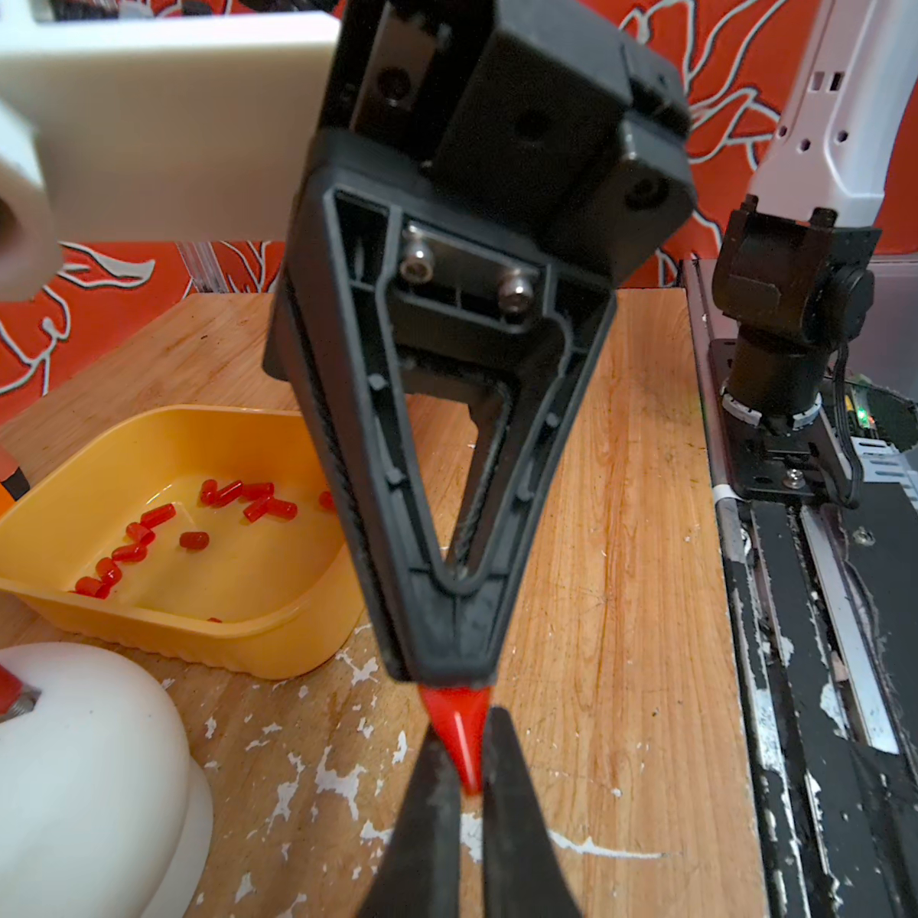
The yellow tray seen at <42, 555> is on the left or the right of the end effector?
left

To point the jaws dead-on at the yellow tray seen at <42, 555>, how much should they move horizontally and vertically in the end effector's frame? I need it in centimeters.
28 centimeters to the left / 13 centimeters down

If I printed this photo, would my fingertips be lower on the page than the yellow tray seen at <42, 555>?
yes

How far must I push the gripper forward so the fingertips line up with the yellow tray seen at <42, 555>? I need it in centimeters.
21 centimeters

